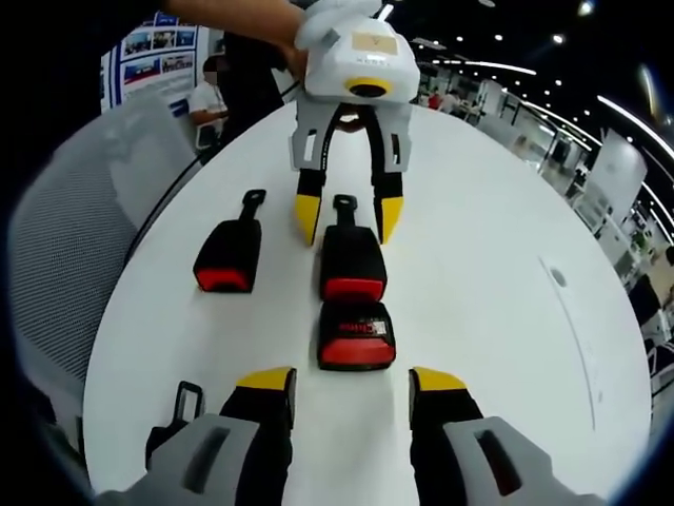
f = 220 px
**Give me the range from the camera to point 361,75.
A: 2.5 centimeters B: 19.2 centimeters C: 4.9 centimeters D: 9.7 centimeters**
D

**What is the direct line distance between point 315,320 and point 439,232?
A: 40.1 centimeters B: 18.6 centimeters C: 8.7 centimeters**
B

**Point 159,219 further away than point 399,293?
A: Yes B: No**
A

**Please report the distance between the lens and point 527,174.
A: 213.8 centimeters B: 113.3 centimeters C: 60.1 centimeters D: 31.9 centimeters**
C

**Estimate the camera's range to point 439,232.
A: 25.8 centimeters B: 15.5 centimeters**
A

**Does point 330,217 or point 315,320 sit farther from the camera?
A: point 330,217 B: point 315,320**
A

